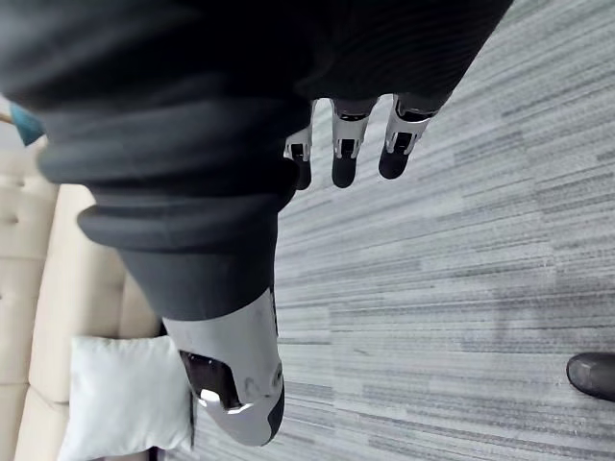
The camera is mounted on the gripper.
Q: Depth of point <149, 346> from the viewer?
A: about 42.8 in
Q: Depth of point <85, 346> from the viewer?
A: about 40.0 in
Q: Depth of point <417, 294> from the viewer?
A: about 24.8 in
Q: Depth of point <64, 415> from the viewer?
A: about 37.8 in
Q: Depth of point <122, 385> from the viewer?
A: about 38.4 in
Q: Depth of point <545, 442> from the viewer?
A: about 18.3 in
